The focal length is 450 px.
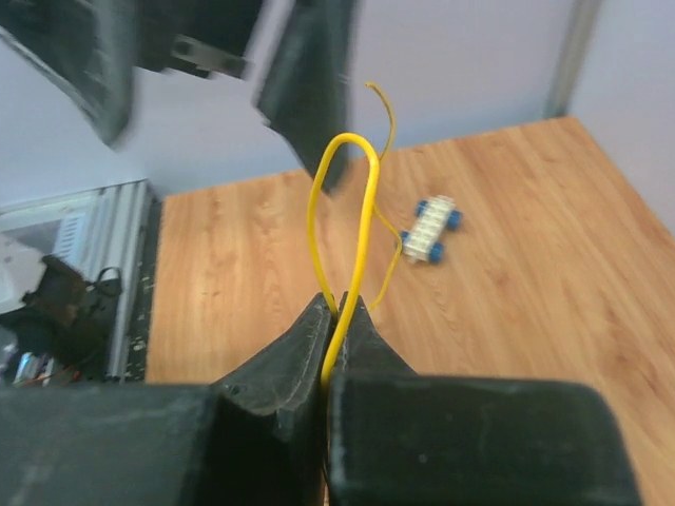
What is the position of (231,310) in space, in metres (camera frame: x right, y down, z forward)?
(-0.140, 0.076, 0.605)

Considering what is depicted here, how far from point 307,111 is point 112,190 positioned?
0.71m

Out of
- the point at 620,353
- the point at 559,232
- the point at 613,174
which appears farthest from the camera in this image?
the point at 613,174

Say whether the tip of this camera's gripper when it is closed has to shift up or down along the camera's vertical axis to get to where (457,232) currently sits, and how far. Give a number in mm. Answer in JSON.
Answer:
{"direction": "up", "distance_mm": 46}

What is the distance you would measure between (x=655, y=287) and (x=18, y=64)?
87.1cm

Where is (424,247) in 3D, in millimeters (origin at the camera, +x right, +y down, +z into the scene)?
(114, -8, 591)

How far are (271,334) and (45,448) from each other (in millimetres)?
554

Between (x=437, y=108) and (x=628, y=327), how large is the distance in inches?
17.44

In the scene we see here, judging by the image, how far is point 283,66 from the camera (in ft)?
0.60

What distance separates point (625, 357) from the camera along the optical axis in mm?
496

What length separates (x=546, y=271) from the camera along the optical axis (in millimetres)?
578

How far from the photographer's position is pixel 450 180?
0.70 metres

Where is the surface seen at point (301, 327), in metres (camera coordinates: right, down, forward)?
(-0.009, 0.018, 0.110)

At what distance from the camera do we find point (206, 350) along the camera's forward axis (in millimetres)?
573

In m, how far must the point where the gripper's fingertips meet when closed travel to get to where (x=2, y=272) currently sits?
0.44

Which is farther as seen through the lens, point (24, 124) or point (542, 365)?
point (24, 124)

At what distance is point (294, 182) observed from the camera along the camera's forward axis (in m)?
0.74

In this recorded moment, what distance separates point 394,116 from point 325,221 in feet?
0.75

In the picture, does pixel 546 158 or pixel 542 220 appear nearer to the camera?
pixel 542 220

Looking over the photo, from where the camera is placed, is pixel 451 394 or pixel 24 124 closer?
pixel 451 394

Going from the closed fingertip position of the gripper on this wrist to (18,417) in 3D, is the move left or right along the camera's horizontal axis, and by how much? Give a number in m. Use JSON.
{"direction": "left", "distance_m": 0.022}

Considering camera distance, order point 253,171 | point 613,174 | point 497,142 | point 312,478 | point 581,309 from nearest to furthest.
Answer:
point 312,478, point 581,309, point 613,174, point 497,142, point 253,171

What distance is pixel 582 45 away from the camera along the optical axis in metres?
0.68

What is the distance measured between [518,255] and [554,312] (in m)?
0.09

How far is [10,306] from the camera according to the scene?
1.506 feet

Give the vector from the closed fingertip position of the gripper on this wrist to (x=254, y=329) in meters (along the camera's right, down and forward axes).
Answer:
(-0.104, 0.080, 0.433)

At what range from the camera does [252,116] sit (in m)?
0.72
